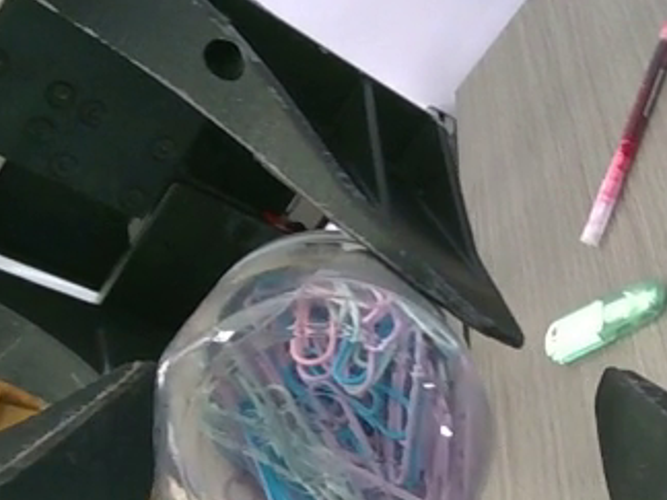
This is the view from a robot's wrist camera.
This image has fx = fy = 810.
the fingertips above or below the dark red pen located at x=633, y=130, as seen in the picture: below
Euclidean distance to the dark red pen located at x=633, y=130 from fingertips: 37.2 cm
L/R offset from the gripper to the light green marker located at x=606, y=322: 11.5 cm right
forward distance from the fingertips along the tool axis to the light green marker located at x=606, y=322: 17.9 cm
